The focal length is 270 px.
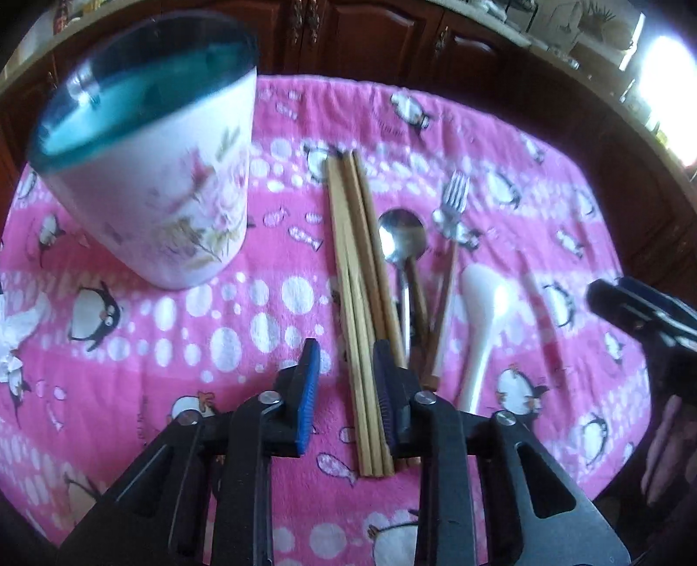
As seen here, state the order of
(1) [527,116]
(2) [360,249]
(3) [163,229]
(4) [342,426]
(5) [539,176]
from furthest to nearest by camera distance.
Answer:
(1) [527,116] > (5) [539,176] > (2) [360,249] > (4) [342,426] > (3) [163,229]

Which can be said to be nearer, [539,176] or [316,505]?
[316,505]

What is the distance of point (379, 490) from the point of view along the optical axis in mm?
106

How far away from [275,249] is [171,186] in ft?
0.301

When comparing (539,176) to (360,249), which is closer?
(360,249)

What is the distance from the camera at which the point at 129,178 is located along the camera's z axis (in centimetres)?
6.3

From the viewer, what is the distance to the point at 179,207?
90mm

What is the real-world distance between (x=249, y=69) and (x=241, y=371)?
5.54 inches

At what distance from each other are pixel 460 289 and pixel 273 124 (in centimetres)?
21.2

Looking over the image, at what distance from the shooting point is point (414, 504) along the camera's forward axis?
0.103 metres

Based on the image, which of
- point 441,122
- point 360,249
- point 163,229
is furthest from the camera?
point 441,122

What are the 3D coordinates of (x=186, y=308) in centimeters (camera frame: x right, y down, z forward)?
(-9.3, 1.4, 13.8)

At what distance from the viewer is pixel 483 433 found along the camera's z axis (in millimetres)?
66

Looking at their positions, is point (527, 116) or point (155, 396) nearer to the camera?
point (155, 396)

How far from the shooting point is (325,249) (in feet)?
0.574

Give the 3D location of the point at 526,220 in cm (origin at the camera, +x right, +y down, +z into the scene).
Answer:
(20.2, -7.2, 24.2)

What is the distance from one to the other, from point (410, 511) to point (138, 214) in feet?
0.612

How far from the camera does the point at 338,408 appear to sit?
0.127m

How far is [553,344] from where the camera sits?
0.165m

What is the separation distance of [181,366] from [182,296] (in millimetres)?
43

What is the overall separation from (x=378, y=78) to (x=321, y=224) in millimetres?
783

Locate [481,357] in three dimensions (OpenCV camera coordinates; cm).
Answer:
(8.8, 4.6, 15.2)

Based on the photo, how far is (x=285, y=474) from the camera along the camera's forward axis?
10.5 cm
